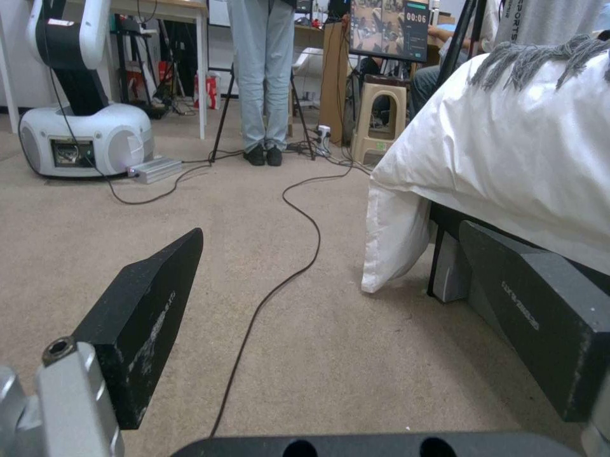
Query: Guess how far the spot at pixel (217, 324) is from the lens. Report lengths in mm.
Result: 798 millimeters
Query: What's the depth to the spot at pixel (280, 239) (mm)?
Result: 1192 millimeters
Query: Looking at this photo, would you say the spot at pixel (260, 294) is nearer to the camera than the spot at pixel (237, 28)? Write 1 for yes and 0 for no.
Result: 1
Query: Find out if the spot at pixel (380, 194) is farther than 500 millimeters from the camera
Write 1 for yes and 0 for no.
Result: 1
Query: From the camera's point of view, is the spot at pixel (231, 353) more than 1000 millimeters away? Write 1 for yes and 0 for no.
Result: 0
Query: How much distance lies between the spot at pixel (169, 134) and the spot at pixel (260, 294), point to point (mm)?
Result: 1806 millimeters
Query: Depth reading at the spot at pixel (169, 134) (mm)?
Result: 2326 millimeters
